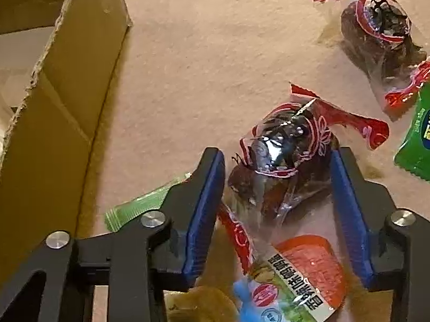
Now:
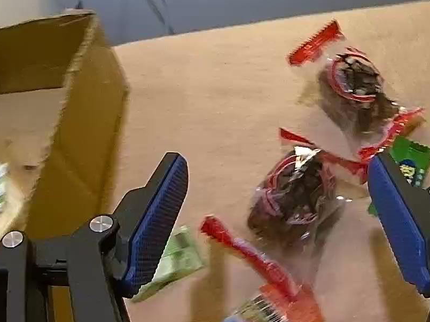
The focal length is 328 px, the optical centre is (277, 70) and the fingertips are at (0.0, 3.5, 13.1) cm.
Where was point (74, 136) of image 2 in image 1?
[68, 66]
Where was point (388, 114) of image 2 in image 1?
[414, 60]
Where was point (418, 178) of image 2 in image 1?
out of view
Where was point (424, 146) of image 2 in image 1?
out of view
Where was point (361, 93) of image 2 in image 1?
[389, 33]
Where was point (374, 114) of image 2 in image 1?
[401, 58]
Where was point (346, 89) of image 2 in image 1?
[374, 28]
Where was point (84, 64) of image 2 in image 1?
out of view
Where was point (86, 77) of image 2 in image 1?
[85, 1]
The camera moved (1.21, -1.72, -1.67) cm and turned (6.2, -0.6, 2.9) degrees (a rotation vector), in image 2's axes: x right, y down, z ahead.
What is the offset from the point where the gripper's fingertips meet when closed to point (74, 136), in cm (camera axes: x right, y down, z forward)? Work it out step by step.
Same point in image 1: (68, 66)
Lens distortion: too large to triangulate
Estimated depth ≈ 13.6 cm
Right of the camera ≈ -9.9 cm
Down from the camera ≈ 3.2 cm
From the fingertips = (right, down, depth) - fingertips = (-9.9, 3.2, 13.6) - (0.0, 3.5, 13.1) = (-9.9, -0.3, 0.5) cm
Between the fingers? no
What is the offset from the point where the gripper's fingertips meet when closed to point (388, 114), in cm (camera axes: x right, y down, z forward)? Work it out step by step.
Same point in image 1: (414, 60)
Lens distortion: too large to triangulate
Estimated depth ≈ 18.4 cm
Right of the camera ≈ 6.5 cm
Down from the camera ≈ 2.6 cm
From the fingertips = (right, down, depth) - fingertips = (6.5, 2.6, 18.4) - (0.0, 3.5, 13.1) = (6.5, -0.9, 5.3) cm
Between the fingers? no
